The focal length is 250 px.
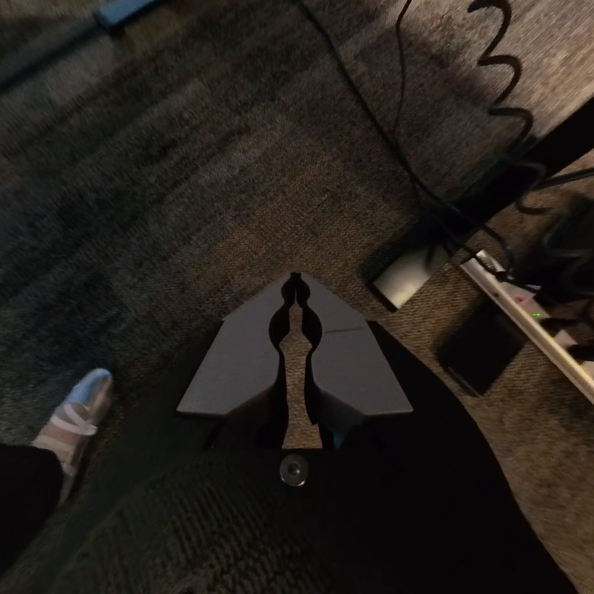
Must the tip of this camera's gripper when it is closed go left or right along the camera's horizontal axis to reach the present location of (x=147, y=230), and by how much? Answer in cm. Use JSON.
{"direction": "left", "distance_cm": 35.0}

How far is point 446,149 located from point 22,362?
107.7cm

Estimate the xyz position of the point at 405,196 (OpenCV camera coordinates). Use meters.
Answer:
(0.259, -0.240, 0.596)

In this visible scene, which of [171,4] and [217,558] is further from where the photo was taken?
[171,4]

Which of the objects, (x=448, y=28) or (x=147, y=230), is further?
(x=448, y=28)

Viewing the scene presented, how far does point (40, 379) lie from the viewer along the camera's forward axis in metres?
0.512

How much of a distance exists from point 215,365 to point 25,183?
0.882m

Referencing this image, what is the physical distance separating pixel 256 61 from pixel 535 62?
0.764 m

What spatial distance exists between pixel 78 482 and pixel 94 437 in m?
0.076

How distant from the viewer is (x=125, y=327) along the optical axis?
0.535m

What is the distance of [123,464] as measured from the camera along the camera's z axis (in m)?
0.055

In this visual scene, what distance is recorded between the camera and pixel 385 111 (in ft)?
2.126

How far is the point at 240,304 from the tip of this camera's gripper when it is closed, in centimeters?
41.1

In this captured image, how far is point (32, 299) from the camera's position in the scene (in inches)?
21.60

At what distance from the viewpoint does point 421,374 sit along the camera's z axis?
0.075 m

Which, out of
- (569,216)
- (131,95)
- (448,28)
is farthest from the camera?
(448,28)

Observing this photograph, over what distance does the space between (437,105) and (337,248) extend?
1.586 feet

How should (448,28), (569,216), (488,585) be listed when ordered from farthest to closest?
(448,28)
(569,216)
(488,585)

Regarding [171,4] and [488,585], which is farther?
[171,4]

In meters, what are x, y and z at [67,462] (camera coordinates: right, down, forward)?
(-0.390, 0.281, 0.424)

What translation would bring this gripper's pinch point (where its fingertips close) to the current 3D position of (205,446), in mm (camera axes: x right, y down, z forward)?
(-21, 48, -95)

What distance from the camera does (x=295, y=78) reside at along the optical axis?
67.3cm

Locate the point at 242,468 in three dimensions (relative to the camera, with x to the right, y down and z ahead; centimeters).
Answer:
(-1.1, 3.5, 5.0)

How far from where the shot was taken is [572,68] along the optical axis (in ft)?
2.216

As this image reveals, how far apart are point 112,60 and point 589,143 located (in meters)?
1.058

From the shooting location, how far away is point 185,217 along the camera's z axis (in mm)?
589

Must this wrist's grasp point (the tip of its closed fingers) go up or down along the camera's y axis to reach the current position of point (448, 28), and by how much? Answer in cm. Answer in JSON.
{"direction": "up", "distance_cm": 74.9}
